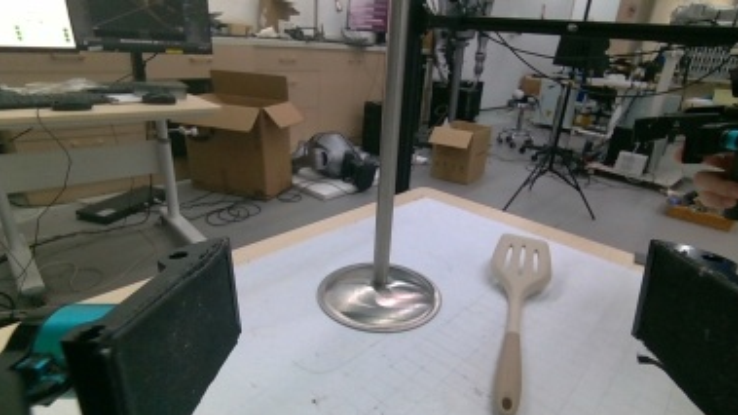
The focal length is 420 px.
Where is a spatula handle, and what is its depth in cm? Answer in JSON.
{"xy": [509, 367], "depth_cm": 39.4}
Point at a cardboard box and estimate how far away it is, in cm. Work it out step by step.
Pixel: (240, 150)
Opposite edges: (231, 191), (249, 74)
Apparent span = √((249 − 231)² + (191 − 74)²) = 118 px
Real span ≈ 67.9 cm
Distance = focal length × real span / apparent span = 420 × 67.9 / 118 = 241.7 cm
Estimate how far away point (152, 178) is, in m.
2.290
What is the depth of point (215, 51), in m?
2.447
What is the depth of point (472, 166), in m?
2.993
